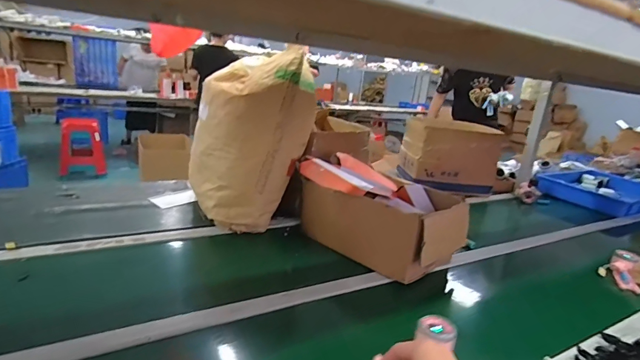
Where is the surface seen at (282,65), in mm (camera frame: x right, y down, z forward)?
(-95, -287, 949)

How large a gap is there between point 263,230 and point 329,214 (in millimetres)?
182

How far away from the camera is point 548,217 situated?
1600 millimetres

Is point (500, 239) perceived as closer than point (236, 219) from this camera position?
No

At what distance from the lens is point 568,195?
167.7 centimetres

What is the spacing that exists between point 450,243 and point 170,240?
67.4cm

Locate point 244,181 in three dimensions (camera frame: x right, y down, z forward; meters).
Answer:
(-0.183, 0.004, 0.917)

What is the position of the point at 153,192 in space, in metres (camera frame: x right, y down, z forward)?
(-0.531, 0.040, 1.205)

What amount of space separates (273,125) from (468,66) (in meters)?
1.288

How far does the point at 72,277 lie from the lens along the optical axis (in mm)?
736

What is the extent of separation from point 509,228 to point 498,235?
5.3 cm

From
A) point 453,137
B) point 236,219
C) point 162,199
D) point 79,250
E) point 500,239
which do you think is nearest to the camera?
point 79,250

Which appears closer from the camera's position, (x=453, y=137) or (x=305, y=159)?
(x=305, y=159)

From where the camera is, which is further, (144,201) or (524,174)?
(524,174)

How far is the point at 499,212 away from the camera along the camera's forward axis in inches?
62.95

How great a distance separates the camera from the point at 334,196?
913 millimetres

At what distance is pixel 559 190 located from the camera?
169.4cm

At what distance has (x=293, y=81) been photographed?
934 mm

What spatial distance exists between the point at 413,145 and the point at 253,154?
2.825 feet

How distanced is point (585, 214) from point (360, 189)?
126.5cm

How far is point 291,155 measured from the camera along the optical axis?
99.8cm

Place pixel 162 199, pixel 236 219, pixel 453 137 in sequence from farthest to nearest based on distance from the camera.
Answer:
pixel 453 137 > pixel 162 199 > pixel 236 219

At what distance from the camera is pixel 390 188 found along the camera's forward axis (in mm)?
1056
